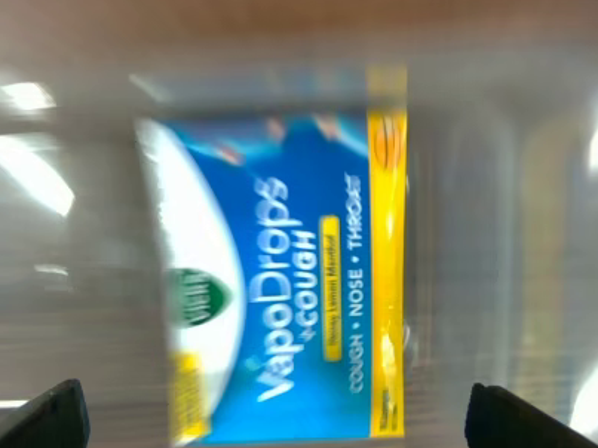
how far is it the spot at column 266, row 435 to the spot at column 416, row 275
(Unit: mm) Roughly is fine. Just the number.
87
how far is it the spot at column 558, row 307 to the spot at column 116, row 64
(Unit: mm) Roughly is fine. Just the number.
207
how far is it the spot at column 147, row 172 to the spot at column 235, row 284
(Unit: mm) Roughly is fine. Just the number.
66
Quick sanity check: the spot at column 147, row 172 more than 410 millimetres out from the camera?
no
